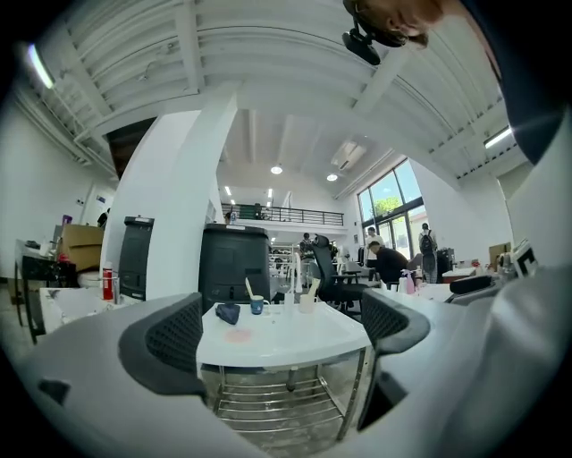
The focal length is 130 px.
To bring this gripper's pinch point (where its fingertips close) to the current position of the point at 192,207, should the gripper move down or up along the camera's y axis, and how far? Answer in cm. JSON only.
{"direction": "up", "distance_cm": 17.5}

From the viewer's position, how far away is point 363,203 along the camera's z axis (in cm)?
624.5

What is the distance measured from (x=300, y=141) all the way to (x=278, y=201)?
9.959ft

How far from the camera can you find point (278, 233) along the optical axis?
21.194ft

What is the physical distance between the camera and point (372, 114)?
3.879 feet

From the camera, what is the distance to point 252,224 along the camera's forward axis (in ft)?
19.857

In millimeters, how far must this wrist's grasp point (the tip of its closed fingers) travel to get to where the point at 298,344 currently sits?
432

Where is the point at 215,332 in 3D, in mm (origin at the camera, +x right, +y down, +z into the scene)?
(-277, 407, 417)

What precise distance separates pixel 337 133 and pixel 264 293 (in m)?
5.858

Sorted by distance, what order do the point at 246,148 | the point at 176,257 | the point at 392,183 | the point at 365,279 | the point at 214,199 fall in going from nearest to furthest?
1. the point at 176,257
2. the point at 365,279
3. the point at 214,199
4. the point at 392,183
5. the point at 246,148

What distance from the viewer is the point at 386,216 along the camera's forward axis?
4.855 meters

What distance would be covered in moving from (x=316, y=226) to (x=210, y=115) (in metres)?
6.350

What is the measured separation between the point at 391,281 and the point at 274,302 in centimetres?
180.7

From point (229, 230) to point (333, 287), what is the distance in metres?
1.208

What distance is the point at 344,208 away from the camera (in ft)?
23.602

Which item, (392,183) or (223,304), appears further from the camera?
(392,183)

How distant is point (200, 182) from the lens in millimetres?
728

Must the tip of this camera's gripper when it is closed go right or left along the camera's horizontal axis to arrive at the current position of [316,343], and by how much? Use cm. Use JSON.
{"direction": "right", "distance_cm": 9.6}

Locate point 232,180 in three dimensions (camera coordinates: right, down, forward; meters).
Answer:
(-2.598, -2.358, 6.082)

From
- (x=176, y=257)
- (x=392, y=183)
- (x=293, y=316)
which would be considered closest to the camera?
(x=176, y=257)

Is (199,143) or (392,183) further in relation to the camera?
(392,183)

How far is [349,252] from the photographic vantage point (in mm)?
6476

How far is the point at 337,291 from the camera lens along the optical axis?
126.8 cm

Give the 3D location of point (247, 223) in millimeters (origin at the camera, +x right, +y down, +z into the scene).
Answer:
(-1795, -258, 6011)

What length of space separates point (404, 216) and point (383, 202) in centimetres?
114.8

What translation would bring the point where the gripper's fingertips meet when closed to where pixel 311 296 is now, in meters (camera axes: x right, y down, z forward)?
(0.141, 0.351, 0.638)

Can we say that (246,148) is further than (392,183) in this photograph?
Yes
